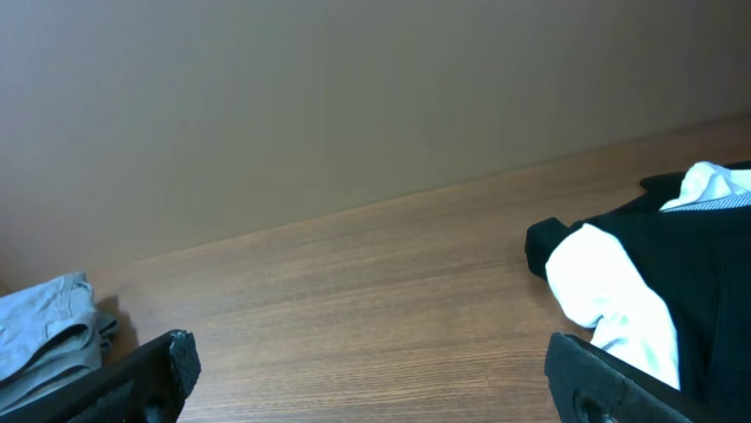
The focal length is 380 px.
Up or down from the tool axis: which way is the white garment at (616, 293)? down
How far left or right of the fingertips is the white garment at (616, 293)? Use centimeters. 18.2 to the right
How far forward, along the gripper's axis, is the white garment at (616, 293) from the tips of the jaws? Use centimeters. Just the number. 16.2
